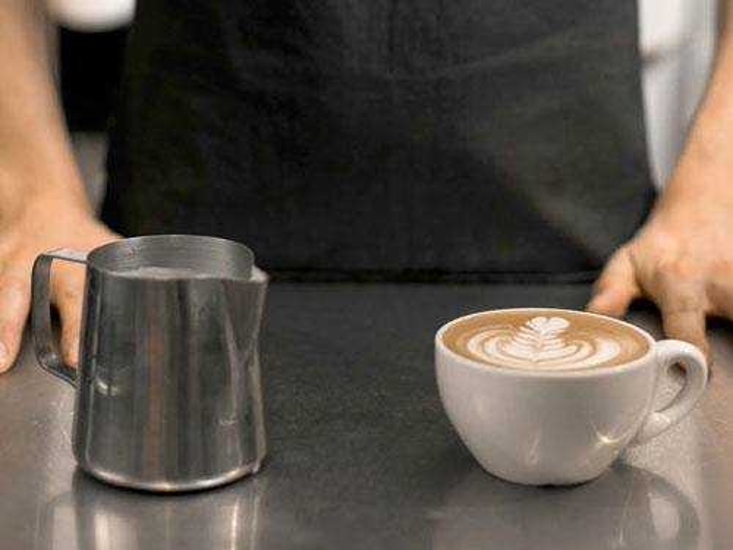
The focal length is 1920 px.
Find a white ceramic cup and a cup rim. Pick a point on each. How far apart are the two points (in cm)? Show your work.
White ceramic cup: pixel (562, 408), depth ≈ 87.1 cm
Cup rim: pixel (538, 371), depth ≈ 87.2 cm
Offset across the image ≈ 2.0 cm
Depth offset = 87.2 - 87.1 = 0.1 cm
Distance = √(offset across the image² + depth offset²) = √(2.0² + 0.1²) = 2.0 cm
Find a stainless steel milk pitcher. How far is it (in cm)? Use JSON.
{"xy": [161, 361], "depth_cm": 87.1}
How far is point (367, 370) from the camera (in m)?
1.07
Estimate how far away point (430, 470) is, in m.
0.93
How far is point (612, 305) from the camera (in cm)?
117.7
